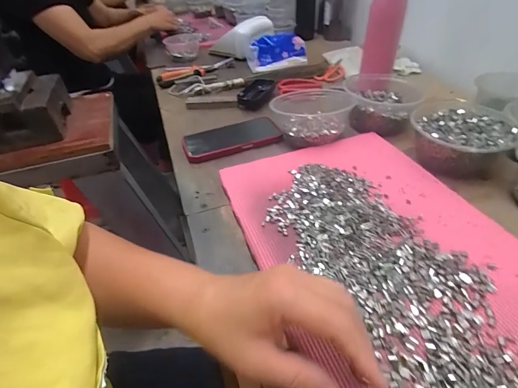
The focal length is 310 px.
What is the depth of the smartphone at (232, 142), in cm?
53.9
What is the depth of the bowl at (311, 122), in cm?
52.4
